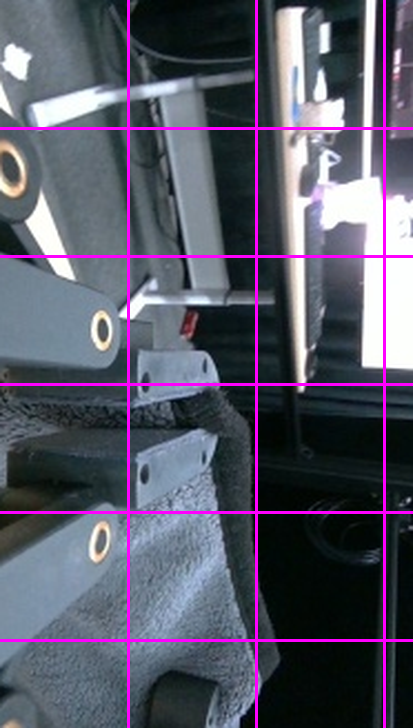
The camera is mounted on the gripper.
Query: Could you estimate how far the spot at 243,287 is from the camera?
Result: About 226.4 centimeters.
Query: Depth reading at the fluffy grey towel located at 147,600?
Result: Roughly 14.9 centimeters.
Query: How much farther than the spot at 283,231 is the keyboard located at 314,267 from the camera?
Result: My estimate is 34.9 centimeters.
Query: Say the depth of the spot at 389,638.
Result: I'd say 113.7 centimeters.
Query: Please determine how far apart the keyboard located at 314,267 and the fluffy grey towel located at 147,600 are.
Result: Roughly 141.3 centimeters.
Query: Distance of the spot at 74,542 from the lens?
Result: About 6.1 centimeters.
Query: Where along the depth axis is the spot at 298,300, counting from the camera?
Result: 134.7 centimeters from the camera.
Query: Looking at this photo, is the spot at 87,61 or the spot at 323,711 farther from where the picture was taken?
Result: It's the spot at 87,61.
